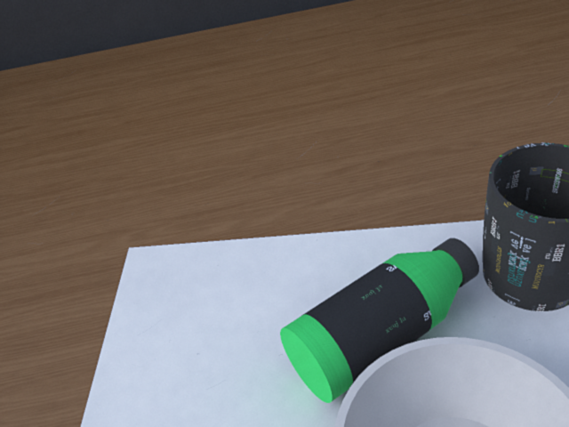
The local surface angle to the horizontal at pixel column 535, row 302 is 84 deg.
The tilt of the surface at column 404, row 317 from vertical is 38 deg.
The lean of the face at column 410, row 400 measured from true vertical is 33 deg.
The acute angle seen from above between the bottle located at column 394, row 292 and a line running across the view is 35 deg.
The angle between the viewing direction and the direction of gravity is 48 deg.
